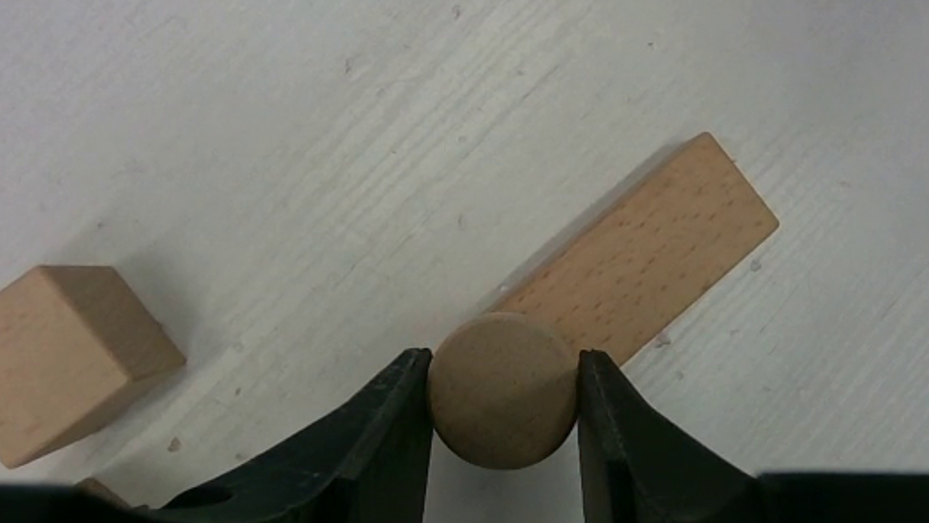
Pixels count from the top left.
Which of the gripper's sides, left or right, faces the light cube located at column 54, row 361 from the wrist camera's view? left
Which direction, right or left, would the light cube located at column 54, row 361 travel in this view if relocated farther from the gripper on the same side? left
